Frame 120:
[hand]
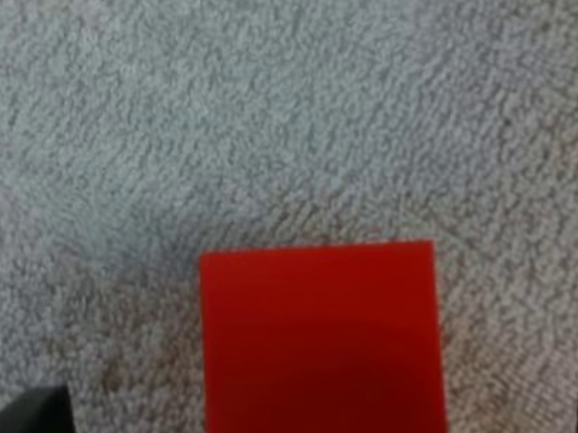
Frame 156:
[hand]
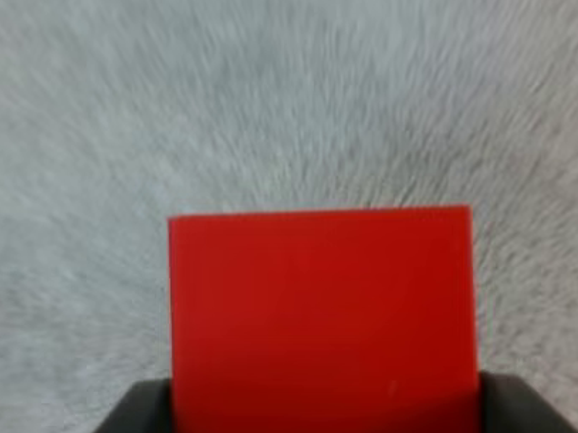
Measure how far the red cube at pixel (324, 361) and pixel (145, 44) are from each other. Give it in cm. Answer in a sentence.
It's about 17.9cm.
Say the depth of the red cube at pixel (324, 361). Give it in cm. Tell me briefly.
11.8cm from the camera.
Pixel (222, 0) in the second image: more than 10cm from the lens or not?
yes
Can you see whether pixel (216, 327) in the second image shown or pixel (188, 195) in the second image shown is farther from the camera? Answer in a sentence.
It's pixel (188, 195) in the second image shown.
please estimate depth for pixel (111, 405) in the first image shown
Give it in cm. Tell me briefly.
Maybe 17.4cm.
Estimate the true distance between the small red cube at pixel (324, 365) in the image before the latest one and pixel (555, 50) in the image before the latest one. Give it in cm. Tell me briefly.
Estimated: 8.9cm.
